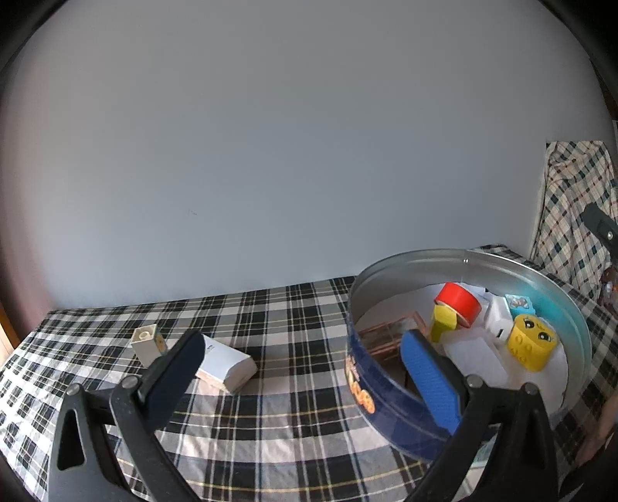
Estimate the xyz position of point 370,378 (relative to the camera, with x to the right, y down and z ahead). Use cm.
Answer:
(4.3, 7.3, 13.4)

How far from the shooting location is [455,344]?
0.583 feet

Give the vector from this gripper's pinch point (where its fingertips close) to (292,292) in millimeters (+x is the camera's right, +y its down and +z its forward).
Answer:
(-14, 9, 228)

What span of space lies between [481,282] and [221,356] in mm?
340

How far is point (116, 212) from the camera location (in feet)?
1.00

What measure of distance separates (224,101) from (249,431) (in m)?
0.39

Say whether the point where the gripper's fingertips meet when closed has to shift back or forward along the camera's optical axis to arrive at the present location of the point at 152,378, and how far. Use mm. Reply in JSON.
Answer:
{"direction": "back", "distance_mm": 69}

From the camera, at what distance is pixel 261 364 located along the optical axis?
0.742ft

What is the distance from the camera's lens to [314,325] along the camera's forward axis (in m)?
0.28

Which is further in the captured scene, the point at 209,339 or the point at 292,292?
the point at 292,292

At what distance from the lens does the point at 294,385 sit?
0.649ft

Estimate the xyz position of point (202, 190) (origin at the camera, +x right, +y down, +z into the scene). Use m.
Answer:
(-0.147, -0.109, 0.316)

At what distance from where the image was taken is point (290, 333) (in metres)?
0.27

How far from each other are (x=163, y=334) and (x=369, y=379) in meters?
0.28

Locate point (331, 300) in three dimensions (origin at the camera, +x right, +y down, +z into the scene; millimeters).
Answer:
(41, 51, 328)

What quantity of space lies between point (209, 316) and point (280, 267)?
0.438ft

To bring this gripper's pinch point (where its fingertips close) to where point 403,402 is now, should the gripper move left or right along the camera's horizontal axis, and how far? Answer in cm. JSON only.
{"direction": "right", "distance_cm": 5.6}

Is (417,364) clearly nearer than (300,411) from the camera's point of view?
Yes

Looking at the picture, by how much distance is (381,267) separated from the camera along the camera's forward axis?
0.875 feet

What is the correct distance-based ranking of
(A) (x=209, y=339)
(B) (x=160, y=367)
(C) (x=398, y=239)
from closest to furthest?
(B) (x=160, y=367)
(A) (x=209, y=339)
(C) (x=398, y=239)

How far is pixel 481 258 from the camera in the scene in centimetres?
25.5

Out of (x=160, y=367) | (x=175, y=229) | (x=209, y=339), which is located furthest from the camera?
(x=175, y=229)

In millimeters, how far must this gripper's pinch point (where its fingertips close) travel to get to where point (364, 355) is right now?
46

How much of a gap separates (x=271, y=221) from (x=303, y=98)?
0.630 ft

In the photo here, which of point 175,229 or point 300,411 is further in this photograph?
point 175,229

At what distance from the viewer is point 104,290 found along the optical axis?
0.35m

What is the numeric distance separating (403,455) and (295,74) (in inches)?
17.44
